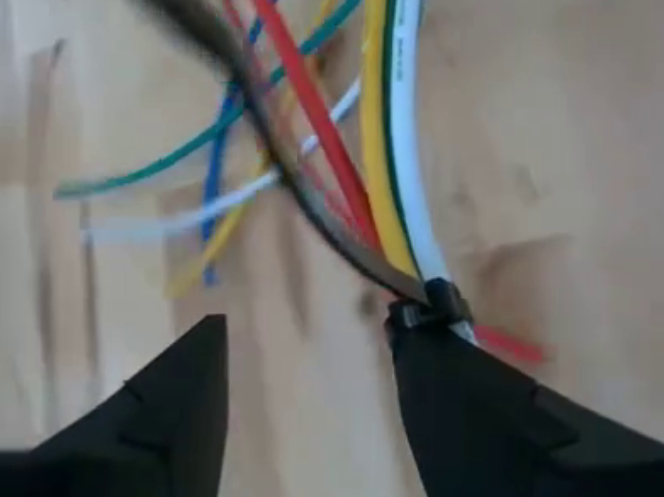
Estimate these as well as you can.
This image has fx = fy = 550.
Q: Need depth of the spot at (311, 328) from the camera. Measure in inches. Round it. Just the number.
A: 9
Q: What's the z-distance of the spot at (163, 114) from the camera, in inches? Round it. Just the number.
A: 10
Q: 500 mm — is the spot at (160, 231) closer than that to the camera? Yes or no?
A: yes
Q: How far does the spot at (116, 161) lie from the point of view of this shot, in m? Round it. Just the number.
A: 0.27
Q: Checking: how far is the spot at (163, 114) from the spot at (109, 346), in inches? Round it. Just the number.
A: 5
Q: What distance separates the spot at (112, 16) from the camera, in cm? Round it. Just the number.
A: 28
